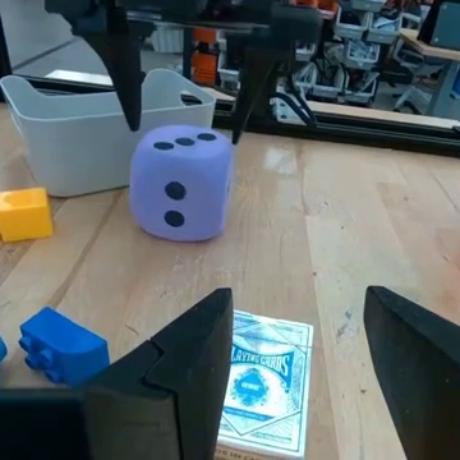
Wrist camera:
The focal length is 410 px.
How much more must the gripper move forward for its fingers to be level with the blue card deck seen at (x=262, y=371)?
About 10.3 centimetres.
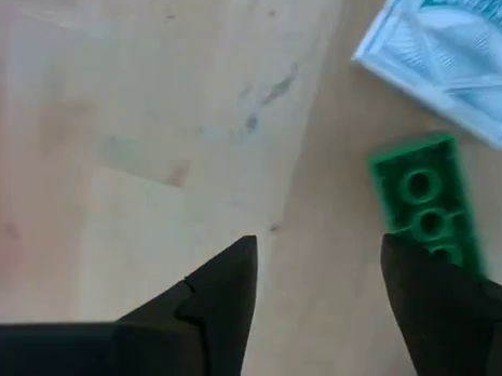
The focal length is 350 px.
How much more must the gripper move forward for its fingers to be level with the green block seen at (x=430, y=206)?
About 2.6 centimetres.
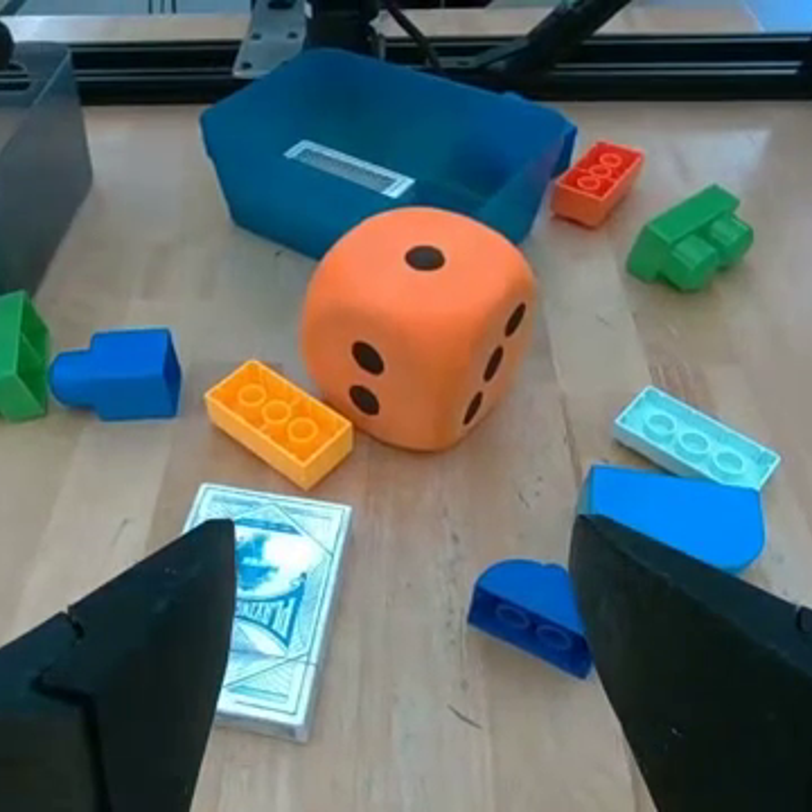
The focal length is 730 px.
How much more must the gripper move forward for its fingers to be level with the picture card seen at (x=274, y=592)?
About 14.0 centimetres.
